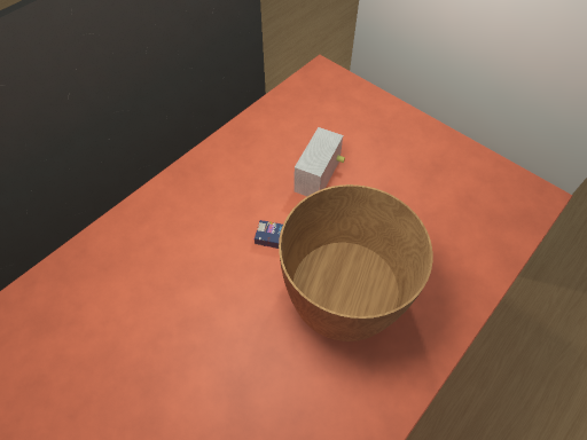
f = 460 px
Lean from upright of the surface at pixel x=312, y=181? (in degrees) 0
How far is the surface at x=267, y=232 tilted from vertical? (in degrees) 90
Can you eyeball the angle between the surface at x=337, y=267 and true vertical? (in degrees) 90
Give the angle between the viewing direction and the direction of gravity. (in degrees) 33
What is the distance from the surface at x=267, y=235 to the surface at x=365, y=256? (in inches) 7.8
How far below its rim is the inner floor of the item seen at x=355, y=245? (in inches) 6.4
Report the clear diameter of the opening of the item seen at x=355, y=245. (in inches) 9.5
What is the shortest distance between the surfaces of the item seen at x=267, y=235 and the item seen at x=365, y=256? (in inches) 1.3
